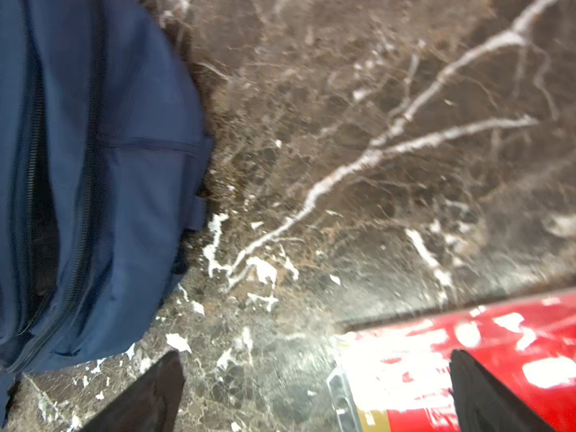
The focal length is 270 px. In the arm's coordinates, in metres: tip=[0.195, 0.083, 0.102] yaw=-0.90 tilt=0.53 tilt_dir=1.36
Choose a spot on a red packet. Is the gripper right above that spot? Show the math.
Red packet: pixel (518, 348)
Where the gripper would land: (360, 260)
Offset right in the picture ≈ 0.089 m
Offset up in the picture ≈ -0.035 m
Picture right, in the arm's axes = (cos(yaw), sin(yaw)) = (cos(-0.90), sin(-0.90)) = (0.622, -0.783)
Picture up, in the arm's axes = (-sin(yaw), cos(yaw)) = (0.783, 0.622)
Move = offset right * picture right + offset up * picture up = 0.089 * (0.622, -0.783) + (-0.035) * (0.783, 0.622) = (0.028, -0.091) m
New position = tip + move = (0.195, 0.083) + (0.028, -0.091) = (0.223, -0.008) m
Length of the move = sqrt(0.028^2 + (-0.091)^2) = 0.095 m
Lined up (within 0.02 m)? 0.095 >= 0.02, so no
